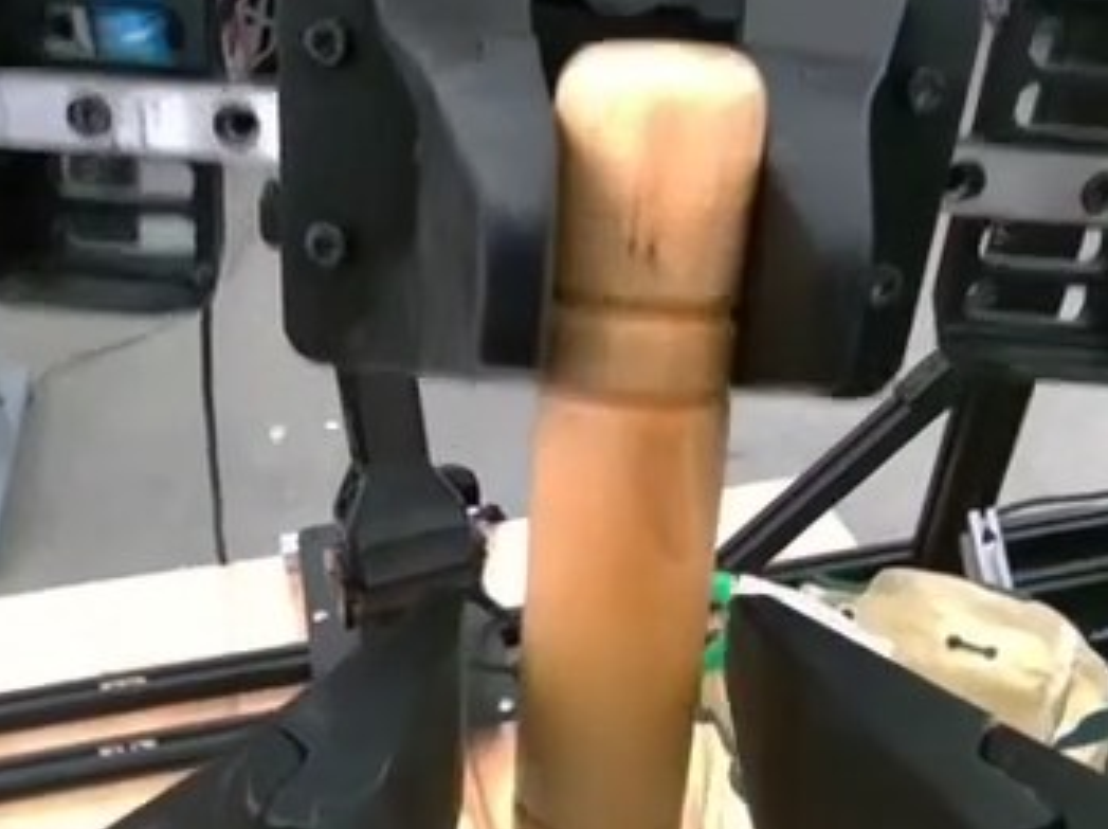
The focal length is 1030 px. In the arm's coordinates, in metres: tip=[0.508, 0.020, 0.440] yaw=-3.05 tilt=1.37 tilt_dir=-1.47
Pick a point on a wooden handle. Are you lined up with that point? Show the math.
Wooden handle: pixel (661, 100)
Spot straight below the gripper: (605, 649)
Offset right in the image ≈ 0.003 m
Offset up in the image ≈ -0.001 m
Image right, in the arm's axes = (cos(yaw), sin(yaw)) = (cos(-3.05), sin(-3.05)) = (-0.996, -0.091)
Image up, in the arm's axes = (-sin(yaw), cos(yaw)) = (0.091, -0.996)
Move = offset right × image right + offset up × image up = 0.003 × (-0.996, -0.091) + (-0.001) × (0.091, -0.996) = (-0.003, 0.001) m
New position = tip + move = (0.508, 0.020) + (-0.003, 0.001) = (0.505, 0.021) m
Distance to move = √((-0.003)² + 0.001²) = 0.003 m
Lined up (within 0.02 m)? 0.003 < 0.02, so yes
